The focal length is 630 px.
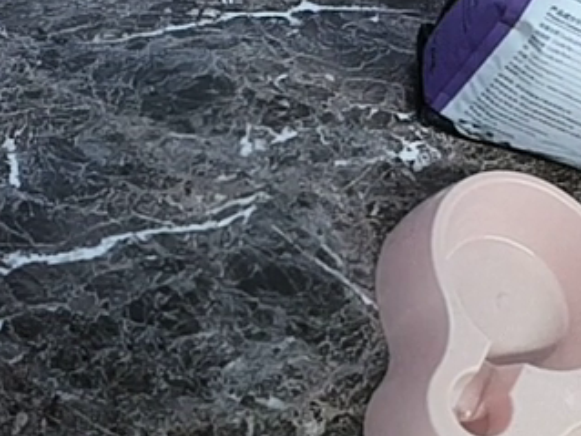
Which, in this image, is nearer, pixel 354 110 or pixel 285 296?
pixel 285 296

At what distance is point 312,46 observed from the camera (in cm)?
47.1

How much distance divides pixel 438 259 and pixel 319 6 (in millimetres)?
273

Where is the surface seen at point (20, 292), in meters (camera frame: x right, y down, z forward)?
(-0.143, 0.041, 0.311)

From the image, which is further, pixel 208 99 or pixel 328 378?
pixel 208 99

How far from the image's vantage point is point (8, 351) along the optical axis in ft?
0.959

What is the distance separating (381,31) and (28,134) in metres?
0.295

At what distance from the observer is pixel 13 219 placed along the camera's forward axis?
333mm

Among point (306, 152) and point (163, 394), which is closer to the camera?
point (163, 394)

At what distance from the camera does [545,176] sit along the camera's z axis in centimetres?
45.2

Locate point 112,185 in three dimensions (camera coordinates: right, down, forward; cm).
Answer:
(-10.6, -1.9, 36.2)

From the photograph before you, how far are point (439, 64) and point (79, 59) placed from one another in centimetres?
25.5

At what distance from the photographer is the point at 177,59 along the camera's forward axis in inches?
17.03

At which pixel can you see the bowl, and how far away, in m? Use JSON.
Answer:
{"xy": [543, 378], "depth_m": 0.295}

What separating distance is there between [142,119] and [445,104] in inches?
8.30

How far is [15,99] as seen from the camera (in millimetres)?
380

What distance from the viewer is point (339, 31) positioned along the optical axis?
0.489 metres

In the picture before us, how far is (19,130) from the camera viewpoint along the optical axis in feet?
1.207
